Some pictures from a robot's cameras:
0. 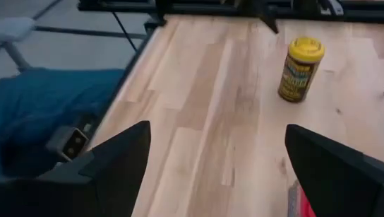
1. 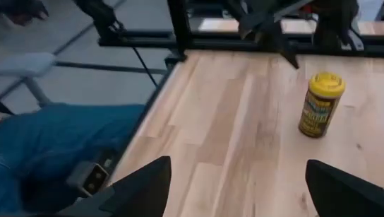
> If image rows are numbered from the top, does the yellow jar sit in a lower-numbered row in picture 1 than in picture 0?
No
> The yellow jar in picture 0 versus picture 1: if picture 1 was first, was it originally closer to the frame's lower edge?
Yes
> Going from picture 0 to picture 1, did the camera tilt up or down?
Up
